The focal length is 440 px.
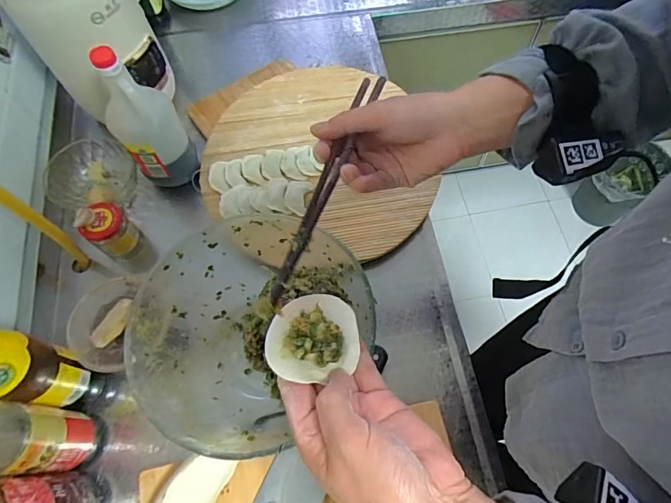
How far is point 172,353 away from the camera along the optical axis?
21.38 inches

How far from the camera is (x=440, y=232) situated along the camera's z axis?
1.577 metres

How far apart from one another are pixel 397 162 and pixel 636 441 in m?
0.259

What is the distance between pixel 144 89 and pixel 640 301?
1.897 ft

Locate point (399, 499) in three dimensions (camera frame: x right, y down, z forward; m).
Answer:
(0.033, 0.129, 0.226)

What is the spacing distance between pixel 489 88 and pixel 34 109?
66.2 centimetres

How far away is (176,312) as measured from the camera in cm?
55.8

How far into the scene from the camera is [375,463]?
233mm

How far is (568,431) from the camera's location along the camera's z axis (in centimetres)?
33.4

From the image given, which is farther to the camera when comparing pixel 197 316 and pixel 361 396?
pixel 197 316

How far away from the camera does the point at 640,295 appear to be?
249 millimetres

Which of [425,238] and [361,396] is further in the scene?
[425,238]

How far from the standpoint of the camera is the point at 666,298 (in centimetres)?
22.7

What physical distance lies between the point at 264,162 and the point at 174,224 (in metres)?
0.191

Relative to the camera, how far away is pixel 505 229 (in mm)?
1530

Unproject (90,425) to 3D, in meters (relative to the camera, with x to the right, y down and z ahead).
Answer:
(-0.290, 0.207, 0.547)

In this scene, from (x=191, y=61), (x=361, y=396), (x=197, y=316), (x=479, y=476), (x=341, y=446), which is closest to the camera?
(x=341, y=446)

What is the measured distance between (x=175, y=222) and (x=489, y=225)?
3.780ft

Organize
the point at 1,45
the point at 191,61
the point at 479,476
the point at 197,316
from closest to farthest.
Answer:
the point at 479,476 < the point at 197,316 < the point at 1,45 < the point at 191,61

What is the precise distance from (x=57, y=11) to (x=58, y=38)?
3.9 centimetres

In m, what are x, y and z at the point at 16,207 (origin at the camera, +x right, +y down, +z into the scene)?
(-0.356, -0.050, 0.523)

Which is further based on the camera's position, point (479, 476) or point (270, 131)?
point (270, 131)

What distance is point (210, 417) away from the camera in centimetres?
51.5
